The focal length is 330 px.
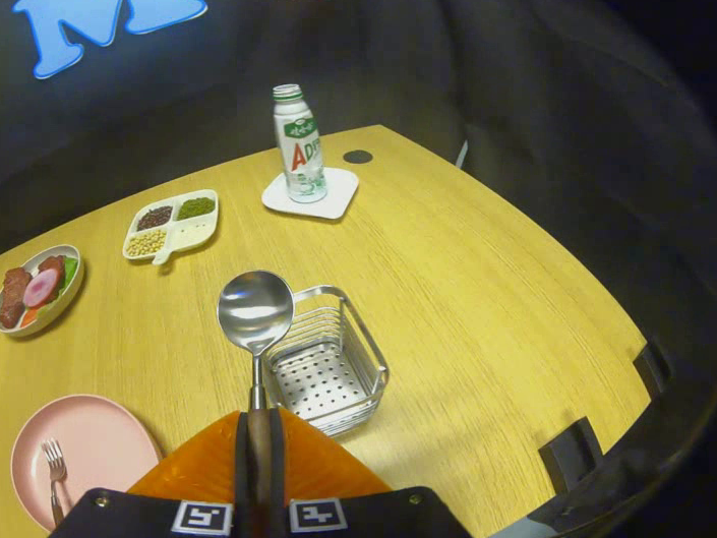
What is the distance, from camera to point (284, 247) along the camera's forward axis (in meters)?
0.415

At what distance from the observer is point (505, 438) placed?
0.745 ft

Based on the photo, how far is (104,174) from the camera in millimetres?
518

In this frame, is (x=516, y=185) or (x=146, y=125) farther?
(x=516, y=185)

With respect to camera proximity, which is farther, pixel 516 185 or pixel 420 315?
pixel 516 185

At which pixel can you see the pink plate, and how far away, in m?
(100, 437), 0.203 m

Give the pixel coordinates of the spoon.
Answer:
(254, 312)

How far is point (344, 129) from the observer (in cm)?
71.7

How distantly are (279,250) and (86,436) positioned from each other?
33.7 cm

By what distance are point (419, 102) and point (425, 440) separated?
73.6cm

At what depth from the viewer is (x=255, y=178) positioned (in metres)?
0.566

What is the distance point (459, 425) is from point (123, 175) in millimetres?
746

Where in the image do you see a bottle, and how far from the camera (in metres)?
[298,143], 0.411 metres

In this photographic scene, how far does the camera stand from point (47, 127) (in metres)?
0.373

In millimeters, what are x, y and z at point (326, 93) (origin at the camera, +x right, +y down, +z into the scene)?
(-39, -436, 630)

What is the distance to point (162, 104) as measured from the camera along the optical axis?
485mm

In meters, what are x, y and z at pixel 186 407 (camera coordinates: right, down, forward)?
(-0.150, 0.148, 0.252)

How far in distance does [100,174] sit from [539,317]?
0.795 meters

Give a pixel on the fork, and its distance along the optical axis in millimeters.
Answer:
(54,475), 155 millimeters

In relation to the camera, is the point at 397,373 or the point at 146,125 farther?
the point at 146,125

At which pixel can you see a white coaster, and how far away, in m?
(336, 201), 0.470 m

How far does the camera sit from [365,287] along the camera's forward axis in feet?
1.174

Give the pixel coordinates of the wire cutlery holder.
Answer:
(336, 364)
